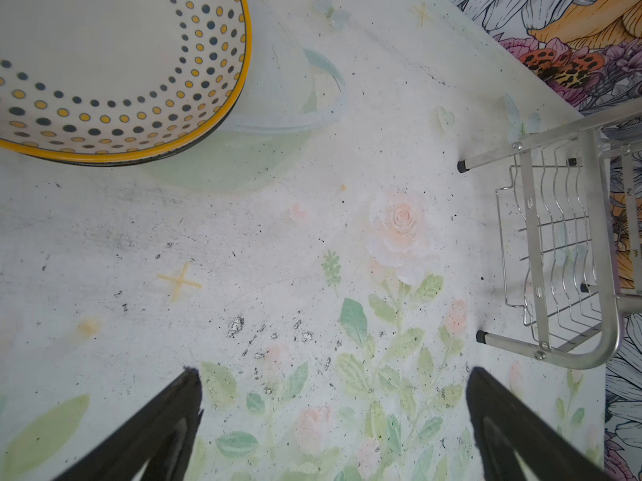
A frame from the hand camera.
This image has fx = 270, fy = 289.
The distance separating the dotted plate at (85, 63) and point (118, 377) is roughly 21cm.
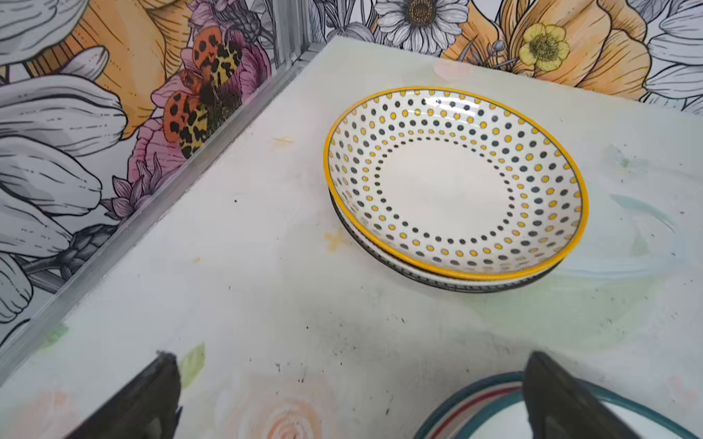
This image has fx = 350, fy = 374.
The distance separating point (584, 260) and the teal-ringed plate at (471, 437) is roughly 18cm.
